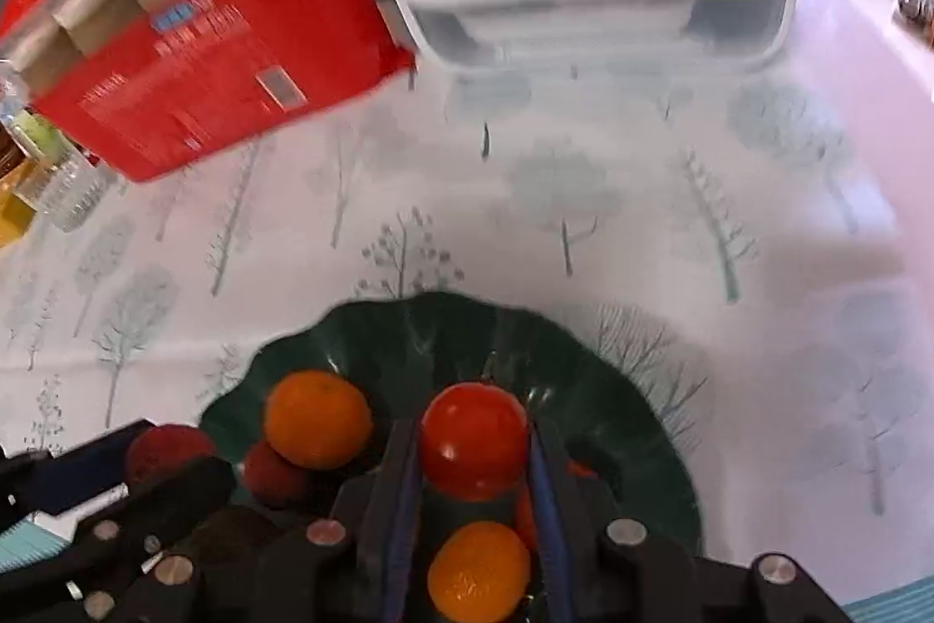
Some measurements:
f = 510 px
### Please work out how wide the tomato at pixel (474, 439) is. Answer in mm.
Roughly 25 millimetres.

